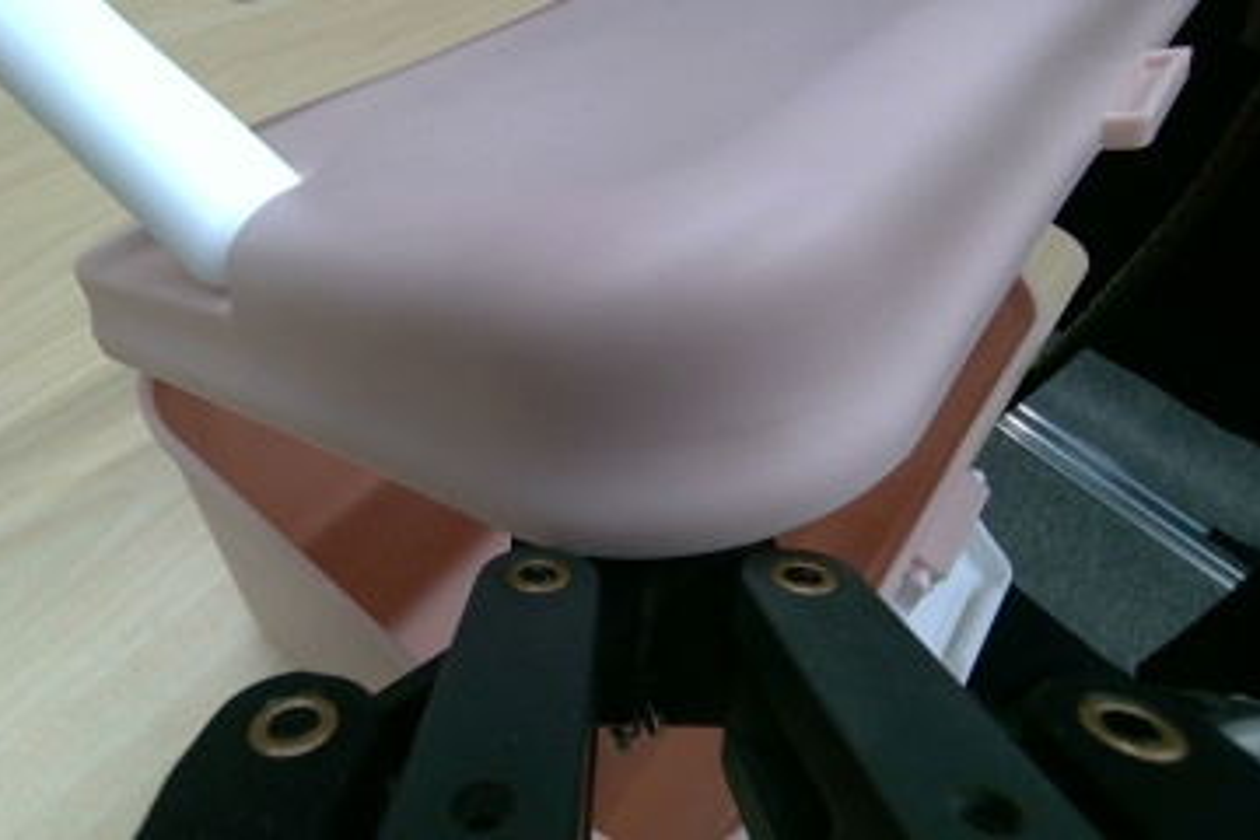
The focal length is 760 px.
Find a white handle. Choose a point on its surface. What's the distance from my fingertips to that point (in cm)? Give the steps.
Where the fingertips would meet: pixel (624, 470), depth ≈ 11.4 cm
White handle: pixel (155, 138), depth ≈ 11.1 cm
Ahead = object depth − fingertip depth = 11.1 − 11.4 = -0.3 cm
Right of the fingertips ≈ -6.9 cm
Down from the fingertips ≈ -4.9 cm
Distance = √(ahead² + right² + down²) = √((-0.3)² + (-6.9)² + (-4.9)²) = 8.5 cm
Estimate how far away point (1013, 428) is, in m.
1.288
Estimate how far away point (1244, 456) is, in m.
1.332
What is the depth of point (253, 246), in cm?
10.2
